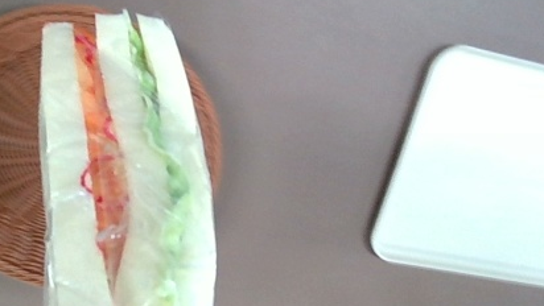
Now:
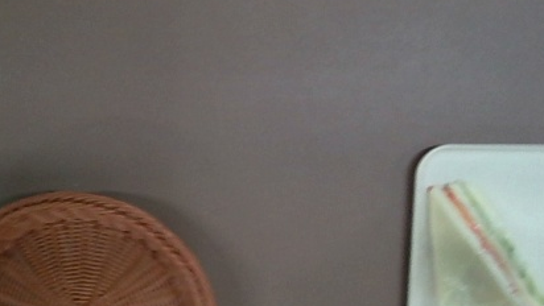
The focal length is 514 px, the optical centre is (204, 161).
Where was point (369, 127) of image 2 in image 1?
[400, 11]
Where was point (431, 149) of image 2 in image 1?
[450, 46]
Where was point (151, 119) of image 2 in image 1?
out of view
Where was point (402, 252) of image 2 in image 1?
[395, 141]
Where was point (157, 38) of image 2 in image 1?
out of view
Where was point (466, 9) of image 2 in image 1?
out of view
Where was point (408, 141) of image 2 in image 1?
[432, 35]
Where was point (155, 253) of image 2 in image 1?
hidden
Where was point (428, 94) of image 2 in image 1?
out of view
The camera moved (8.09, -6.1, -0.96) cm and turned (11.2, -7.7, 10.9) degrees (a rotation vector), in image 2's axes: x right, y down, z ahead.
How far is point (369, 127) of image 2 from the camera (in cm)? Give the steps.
In image 1: (400, 11)
Lens distortion: small
Corrected for the turn = (400, 11) rotated by (-11.2, 7.7, -10.9) degrees = (449, 69)
Shift in x = 449 - 369 = 80 px
Pixels from centre = 449 - 204 = 245 px
Depth = (focal length × move right - pixels from centre × move ahead) / shift = (514 × 8.09 - 245 × (-0.96)) / 80 = (4158.26 - (-235.2)) / 80 = 4393.46 / 80 = 54.9 cm
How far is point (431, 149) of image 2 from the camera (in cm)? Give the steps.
In image 1: (450, 46)
Lens distortion: small
Corrected for the turn = (450, 46) rotated by (-11.2, 7.7, -10.9) degrees = (512, 91)
Shift in x = 512 - 431 = 81 px
Pixels from centre = 512 - 204 = 308 px
Depth = (focal length × move right - pixels from centre × move ahead) / shift = (514 × 8.09 - 308 × (-0.96)) / 81 = (4158.26 - (-295.68)) / 81 = 4453.94 / 81 = 55.0 cm
